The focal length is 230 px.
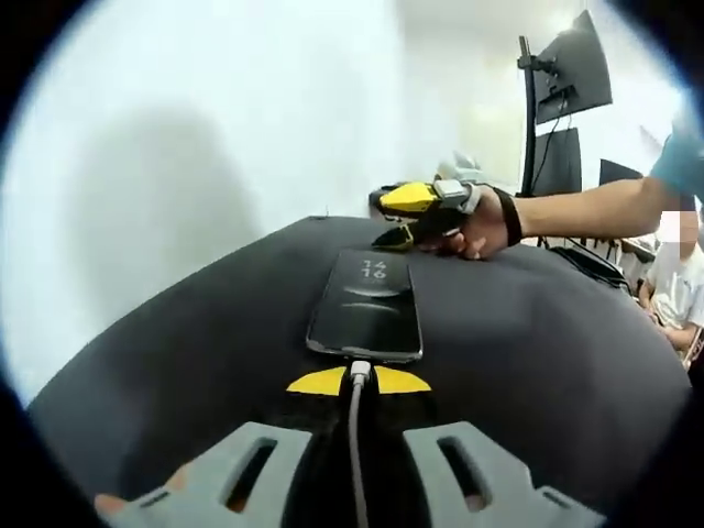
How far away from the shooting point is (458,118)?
5.175 feet

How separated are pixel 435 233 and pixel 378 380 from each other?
251 millimetres

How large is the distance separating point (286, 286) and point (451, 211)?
220 millimetres

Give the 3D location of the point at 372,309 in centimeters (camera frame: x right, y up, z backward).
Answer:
(1.2, -3.4, -17.7)

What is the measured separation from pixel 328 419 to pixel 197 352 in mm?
115

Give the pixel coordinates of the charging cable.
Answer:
[353, 422]

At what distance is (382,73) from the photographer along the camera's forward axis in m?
0.80

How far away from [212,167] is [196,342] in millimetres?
204

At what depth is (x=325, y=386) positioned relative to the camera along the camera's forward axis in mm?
88

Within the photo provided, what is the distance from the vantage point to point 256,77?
0.23 metres

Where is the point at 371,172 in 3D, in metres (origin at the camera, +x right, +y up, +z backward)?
(0.061, 0.386, -0.913)

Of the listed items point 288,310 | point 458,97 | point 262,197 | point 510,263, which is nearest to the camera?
point 288,310

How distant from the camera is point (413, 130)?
1736mm

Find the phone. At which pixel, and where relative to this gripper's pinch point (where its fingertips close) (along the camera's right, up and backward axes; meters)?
(367,305), offset (0.012, 0.019, -0.058)

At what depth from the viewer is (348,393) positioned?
9.6cm

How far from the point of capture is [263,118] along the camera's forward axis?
28.1 cm

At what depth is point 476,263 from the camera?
0.953 ft

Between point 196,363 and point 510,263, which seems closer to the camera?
point 196,363

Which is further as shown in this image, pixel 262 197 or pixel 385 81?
pixel 385 81

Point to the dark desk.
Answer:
(165,363)
